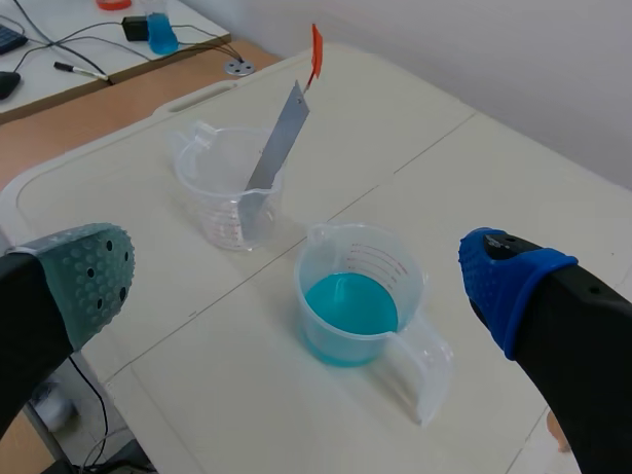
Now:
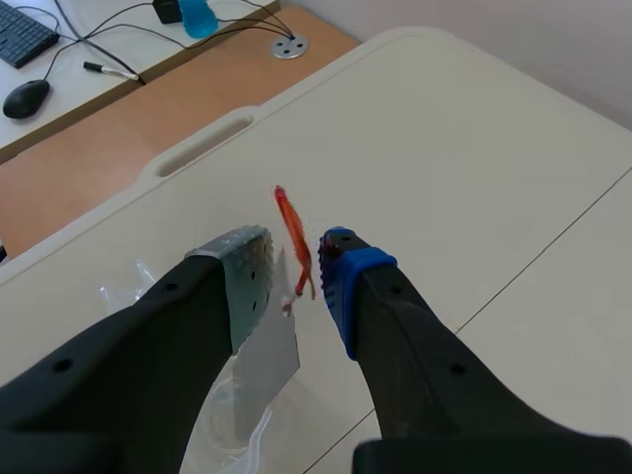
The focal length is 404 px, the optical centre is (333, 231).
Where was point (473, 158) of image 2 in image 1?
[379, 114]
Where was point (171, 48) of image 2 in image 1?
[136, 60]
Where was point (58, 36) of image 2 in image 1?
[26, 39]
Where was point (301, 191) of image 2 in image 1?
[272, 125]
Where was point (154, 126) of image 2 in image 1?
[125, 115]
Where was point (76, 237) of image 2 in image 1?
[112, 142]
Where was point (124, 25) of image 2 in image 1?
[92, 37]
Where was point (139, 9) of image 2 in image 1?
[107, 26]
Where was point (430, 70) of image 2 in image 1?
[352, 68]
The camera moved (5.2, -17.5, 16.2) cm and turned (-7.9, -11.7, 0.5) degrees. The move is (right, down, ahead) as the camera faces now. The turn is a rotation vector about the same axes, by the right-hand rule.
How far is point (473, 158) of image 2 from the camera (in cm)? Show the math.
Match in image 1: (379, 114)
Lens distortion: small
Without the rotation = (379, 114) rotated by (7.9, 11.7, -0.5) degrees = (469, 42)
Parallax in y = 42 − 158 = -116 px
Pixels from centre = 42 − 231 = -189 px
Depth = (focal length × move down − pixels from centre × move ahead) / parallax = (404 × (-17.5) − (-189) × 16.2) / (-116) = (-7070 − (-3061.8)) / (-116) = -4008.2 / (-116) = 34.6 cm
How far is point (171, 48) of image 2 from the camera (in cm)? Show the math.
Match in image 1: (136, 60)
Lens distortion: small
Without the rotation = (136, 60) rotated by (7.9, 11.7, -0.5) degrees = (219, 8)
Parallax in x = 219 − 171 = 48 px
Pixels from centre = 219 − 333 = -114 px
Depth = (focal length × move right − pixels from centre × move ahead) / parallax = (404 × 5.2 − (-114) × 16.2) / 48 = (2100.8 − (-1846.8)) / 48 = 3947.6 / 48 = 82.2 cm
